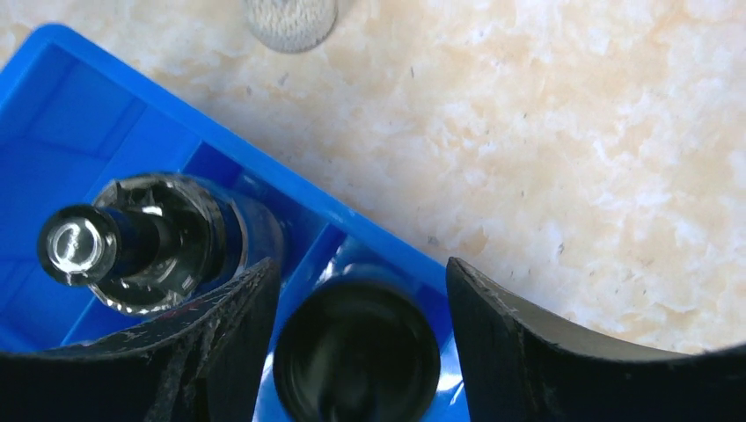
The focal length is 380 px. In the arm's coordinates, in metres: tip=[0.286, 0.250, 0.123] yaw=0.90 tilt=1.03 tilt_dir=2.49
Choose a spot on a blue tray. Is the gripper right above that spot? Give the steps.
Blue tray: pixel (97, 127)
Spot straight below the gripper: (371, 269)
Gap right in the picture ≈ -0.171 m
Gap up in the picture ≈ 0.087 m
Picture right, in the arm's axes = (cos(yaw), sin(yaw)) = (cos(0.90), sin(0.90)) = (0.622, 0.783)
Picture up, in the arm's axes = (-sin(yaw), cos(yaw)) = (-0.783, 0.622)
Move = gap right · picture right + gap up · picture up = -0.171 · (0.622, 0.783) + 0.087 · (-0.783, 0.622) = (-0.174, -0.080) m
Goal = tip + move = (0.286, 0.250) + (-0.174, -0.080) = (0.112, 0.170) m
Length of the move = √((-0.174)² + (-0.080)²) = 0.192 m
Lined up (within 0.02 m)? 0.192 ≥ 0.02, so no
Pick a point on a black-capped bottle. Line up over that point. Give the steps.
Black-capped bottle: pixel (169, 233)
Spot straight below the gripper: (371, 269)
Gap right in the picture ≈ -0.070 m
Gap up in the picture ≈ 0.011 m
Picture right, in the arm's axes = (cos(yaw), sin(yaw)) = (cos(0.90), sin(0.90)) = (0.622, 0.783)
Picture up, in the arm's axes = (-sin(yaw), cos(yaw)) = (-0.783, 0.622)
Move = gap right · picture right + gap up · picture up = -0.070 · (0.622, 0.783) + 0.011 · (-0.783, 0.622) = (-0.052, -0.048) m
Goal = tip + move = (0.286, 0.250) + (-0.052, -0.048) = (0.234, 0.202) m
Length of the move = √((-0.052)² + (-0.048)²) = 0.071 m
Lined up before the move (within 0.02 m)? 0.071 ≥ 0.02, so no
